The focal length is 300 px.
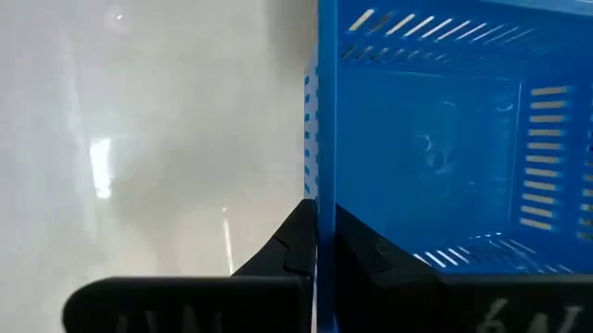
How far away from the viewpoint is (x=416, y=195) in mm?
201

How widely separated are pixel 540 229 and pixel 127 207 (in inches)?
12.08

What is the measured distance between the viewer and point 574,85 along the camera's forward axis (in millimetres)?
194

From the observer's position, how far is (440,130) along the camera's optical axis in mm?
201

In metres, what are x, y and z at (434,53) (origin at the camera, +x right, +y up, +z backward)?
(0.079, 0.065, -0.168)

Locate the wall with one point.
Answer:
(313, 185)

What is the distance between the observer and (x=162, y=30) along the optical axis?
0.811ft

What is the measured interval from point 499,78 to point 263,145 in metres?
0.19

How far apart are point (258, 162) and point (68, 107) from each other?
0.500ft

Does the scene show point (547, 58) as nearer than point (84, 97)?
Yes

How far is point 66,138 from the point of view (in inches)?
8.75

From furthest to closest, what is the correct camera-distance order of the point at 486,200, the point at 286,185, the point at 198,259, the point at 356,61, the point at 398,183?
the point at 286,185
the point at 198,259
the point at 486,200
the point at 398,183
the point at 356,61

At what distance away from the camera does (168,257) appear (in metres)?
0.25

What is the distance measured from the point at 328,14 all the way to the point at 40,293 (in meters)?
0.27

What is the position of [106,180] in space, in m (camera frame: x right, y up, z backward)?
(-0.146, -0.010, -0.233)

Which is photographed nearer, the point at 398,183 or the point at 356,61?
the point at 356,61

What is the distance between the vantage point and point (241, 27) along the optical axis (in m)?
0.27

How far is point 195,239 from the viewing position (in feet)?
0.85
